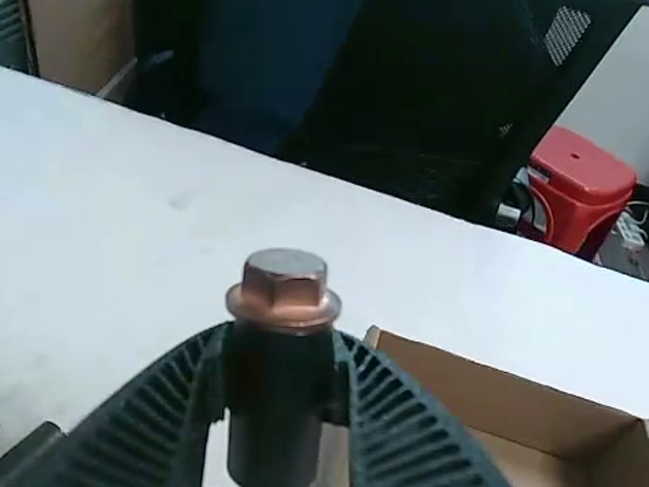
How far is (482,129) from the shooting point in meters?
0.822

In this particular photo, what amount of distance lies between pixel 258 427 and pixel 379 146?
754 mm

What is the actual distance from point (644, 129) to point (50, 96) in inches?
83.80

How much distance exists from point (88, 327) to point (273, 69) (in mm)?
421

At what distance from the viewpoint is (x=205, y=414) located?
0.110 meters

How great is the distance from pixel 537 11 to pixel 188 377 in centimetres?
68.1

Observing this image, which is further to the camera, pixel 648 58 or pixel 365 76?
pixel 648 58

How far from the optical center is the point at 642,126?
217.1 cm

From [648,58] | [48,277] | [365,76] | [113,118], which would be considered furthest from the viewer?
[648,58]

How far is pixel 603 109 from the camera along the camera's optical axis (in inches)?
84.90

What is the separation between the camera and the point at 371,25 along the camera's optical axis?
2.289ft

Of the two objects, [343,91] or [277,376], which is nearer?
[277,376]

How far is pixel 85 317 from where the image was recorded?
361mm

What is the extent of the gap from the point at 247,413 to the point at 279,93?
62.1cm

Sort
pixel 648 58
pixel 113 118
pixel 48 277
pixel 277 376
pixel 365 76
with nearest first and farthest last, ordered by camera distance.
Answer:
pixel 277 376, pixel 48 277, pixel 113 118, pixel 365 76, pixel 648 58

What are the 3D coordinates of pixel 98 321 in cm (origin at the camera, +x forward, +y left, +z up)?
(36.1, 13.4, -4.6)

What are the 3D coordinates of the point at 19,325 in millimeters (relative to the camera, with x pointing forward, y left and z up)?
(342, 171, -46)

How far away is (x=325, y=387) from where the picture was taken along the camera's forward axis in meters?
0.121

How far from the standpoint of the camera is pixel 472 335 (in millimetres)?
461

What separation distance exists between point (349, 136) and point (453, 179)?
173mm

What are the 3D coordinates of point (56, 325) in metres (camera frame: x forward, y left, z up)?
(0.350, 0.153, -0.047)

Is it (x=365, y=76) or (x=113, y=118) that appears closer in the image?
(x=113, y=118)

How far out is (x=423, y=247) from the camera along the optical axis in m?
0.527
